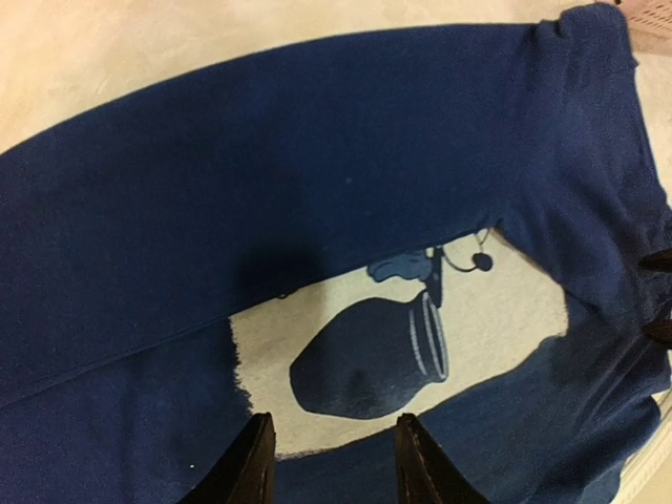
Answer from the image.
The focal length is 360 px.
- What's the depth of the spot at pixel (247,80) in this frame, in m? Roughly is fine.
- 0.14 metres
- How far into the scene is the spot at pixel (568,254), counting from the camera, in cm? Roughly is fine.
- 18 centimetres
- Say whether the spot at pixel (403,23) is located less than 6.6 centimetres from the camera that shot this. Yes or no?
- no
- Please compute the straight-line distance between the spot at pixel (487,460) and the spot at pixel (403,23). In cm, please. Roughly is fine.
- 25 centimetres
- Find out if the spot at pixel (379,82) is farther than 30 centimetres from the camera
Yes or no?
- no
